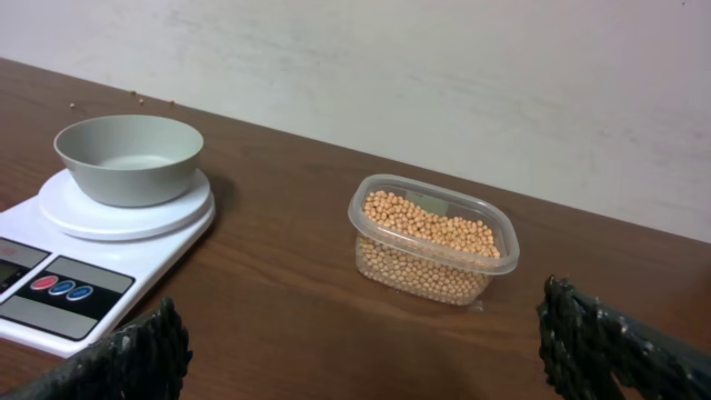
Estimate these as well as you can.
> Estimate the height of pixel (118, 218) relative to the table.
roughly 3.7 centimeters
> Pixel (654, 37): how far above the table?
roughly 26.0 centimeters
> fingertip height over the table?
roughly 16.7 centimeters
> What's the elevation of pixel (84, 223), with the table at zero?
roughly 3.5 centimeters
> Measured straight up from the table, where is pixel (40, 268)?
roughly 2.0 centimeters
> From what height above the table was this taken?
roughly 24.5 centimeters
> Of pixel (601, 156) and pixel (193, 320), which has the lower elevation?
pixel (193, 320)
